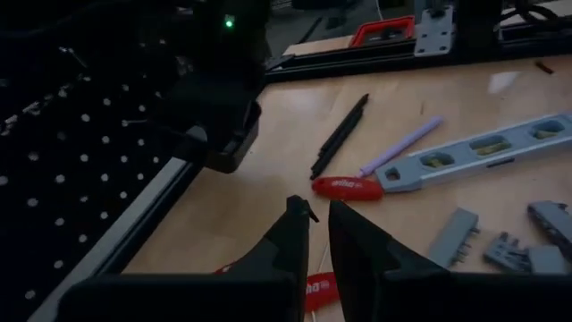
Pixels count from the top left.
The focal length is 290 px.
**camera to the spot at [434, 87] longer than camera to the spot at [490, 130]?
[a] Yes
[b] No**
[a]

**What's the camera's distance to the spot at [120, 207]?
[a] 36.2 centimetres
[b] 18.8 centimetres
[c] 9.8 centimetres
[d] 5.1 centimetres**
[a]

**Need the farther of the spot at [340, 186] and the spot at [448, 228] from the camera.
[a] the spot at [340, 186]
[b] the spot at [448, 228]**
[a]

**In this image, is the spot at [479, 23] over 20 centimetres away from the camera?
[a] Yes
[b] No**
[a]

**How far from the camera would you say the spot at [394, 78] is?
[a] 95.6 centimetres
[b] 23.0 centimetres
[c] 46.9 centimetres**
[c]

